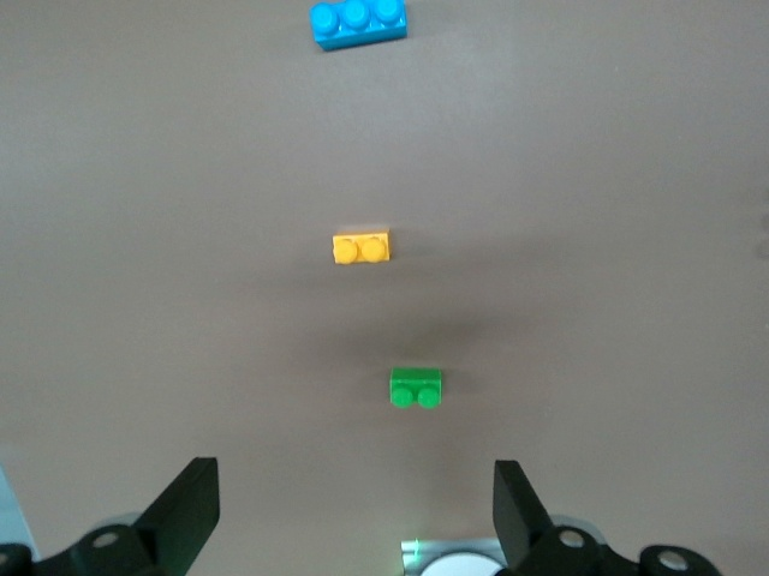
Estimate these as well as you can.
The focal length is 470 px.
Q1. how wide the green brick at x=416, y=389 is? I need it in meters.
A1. 0.064 m

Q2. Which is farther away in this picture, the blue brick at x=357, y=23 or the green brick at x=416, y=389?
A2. the green brick

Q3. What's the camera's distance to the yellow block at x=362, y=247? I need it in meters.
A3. 0.521 m

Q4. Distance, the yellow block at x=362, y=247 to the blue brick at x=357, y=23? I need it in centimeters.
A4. 22.6 cm

